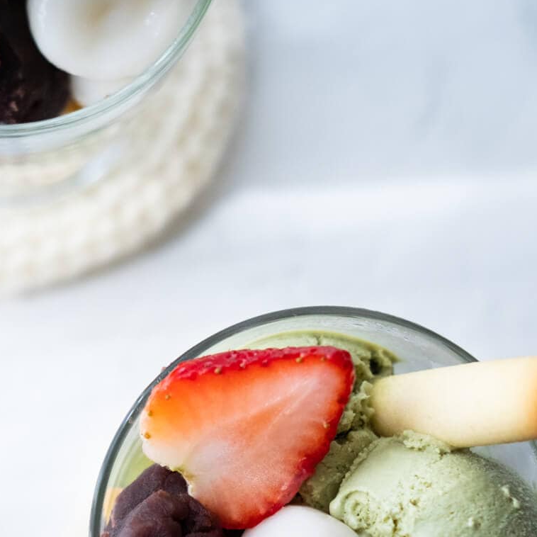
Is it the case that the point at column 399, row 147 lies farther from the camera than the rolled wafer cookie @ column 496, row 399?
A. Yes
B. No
A. Yes

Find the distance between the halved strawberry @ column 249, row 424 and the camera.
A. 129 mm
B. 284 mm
B. 284 mm

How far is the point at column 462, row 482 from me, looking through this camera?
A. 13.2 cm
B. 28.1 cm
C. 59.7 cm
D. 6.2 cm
B. 28.1 cm

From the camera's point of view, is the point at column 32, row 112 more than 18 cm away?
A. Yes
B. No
A. Yes

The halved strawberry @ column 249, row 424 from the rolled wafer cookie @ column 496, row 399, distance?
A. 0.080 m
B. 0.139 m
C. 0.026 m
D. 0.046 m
D. 0.046 m

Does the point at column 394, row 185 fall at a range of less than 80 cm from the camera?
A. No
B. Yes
B. Yes

